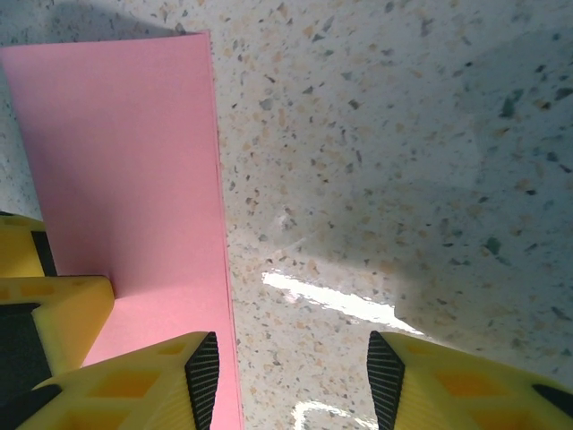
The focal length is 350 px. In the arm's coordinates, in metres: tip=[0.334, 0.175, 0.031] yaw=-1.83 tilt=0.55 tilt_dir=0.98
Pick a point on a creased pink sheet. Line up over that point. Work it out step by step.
Creased pink sheet: pixel (118, 116)
Where the gripper would land: (329, 308)
Error right in the image: about -0.084 m
Error up in the image: about 0.060 m
Image right, in the arm's axes = (cos(yaw), sin(yaw)) = (cos(-1.83), sin(-1.83)) = (-0.256, -0.967)
Image up, in the arm's axes = (-sin(yaw), cos(yaw)) = (0.967, -0.256)
Move = error right * image right + error up * image up = -0.084 * (-0.256, -0.967) + 0.060 * (0.967, -0.256) = (0.080, 0.066) m
Goal = tip + move = (0.334, 0.175) + (0.080, 0.066) = (0.414, 0.241) m
Length of the move = sqrt(0.080^2 + 0.066^2) = 0.104 m
Lined up before the move (within 0.02 m)? 0.104 >= 0.02, so no
